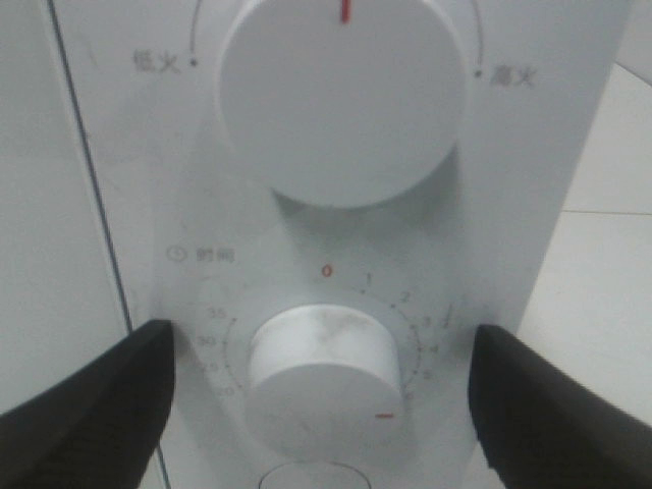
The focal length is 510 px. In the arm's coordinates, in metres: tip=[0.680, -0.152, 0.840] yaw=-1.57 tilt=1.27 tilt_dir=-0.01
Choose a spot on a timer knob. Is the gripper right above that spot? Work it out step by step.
Timer knob: pixel (324, 361)
Spot straight below the gripper: (327, 358)
Gap right in the picture ≈ -0.002 m
Gap up in the picture ≈ -0.009 m
Picture right, in the arm's axes = (cos(yaw), sin(yaw)) = (cos(-1.57), sin(-1.57)) = (0.001, -1.000)
Picture up, in the arm's axes = (-sin(yaw), cos(yaw)) = (1.000, 0.001)
Move = gap right · picture right + gap up · picture up = -0.002 · (0.001, -1.000) + (-0.009) · (1.000, 0.001) = (-0.009, 0.002) m
New position = tip + move = (0.680, -0.152) + (-0.009, 0.002) = (0.671, -0.150) m
Distance to move = √((-0.009)² + 0.002²) = 0.009 m
Lined up (within 0.02 m)? 0.009 < 0.02, so yes
